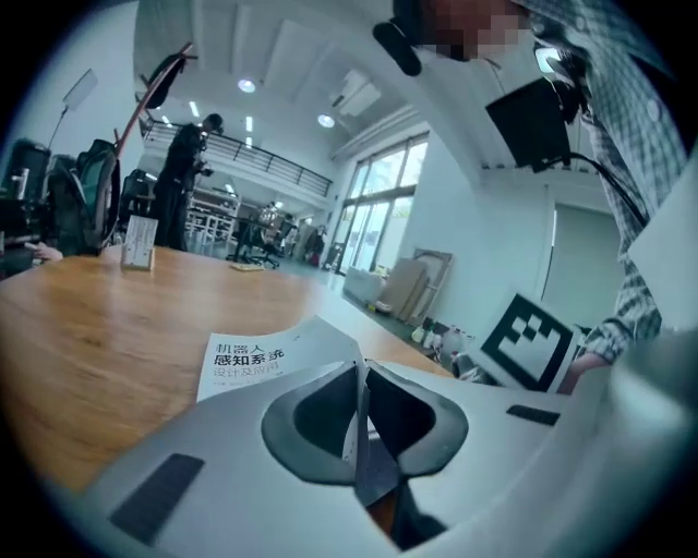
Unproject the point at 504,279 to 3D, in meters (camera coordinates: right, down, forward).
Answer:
(1.885, 0.001, 1.671)

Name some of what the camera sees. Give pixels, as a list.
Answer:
- person [180,180]
- small sign [137,243]

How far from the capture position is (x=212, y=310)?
0.271 meters

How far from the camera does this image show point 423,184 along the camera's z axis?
2.839 meters

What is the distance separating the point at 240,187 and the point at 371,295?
555.9 centimetres

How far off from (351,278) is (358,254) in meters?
1.354

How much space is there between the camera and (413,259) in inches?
105.74

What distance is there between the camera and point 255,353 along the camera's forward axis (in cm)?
20.8

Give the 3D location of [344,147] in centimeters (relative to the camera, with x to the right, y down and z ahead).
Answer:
(-36.7, -434.8, 457.9)

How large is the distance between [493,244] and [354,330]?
2.404 m

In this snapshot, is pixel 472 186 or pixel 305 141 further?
pixel 305 141

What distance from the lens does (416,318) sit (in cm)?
231.5

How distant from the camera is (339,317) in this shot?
0.490 metres

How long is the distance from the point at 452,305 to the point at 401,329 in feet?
2.658

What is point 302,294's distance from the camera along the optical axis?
58.9 centimetres

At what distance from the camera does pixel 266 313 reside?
0.357 meters

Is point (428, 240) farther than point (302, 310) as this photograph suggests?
Yes

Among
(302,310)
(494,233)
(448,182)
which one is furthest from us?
(448,182)
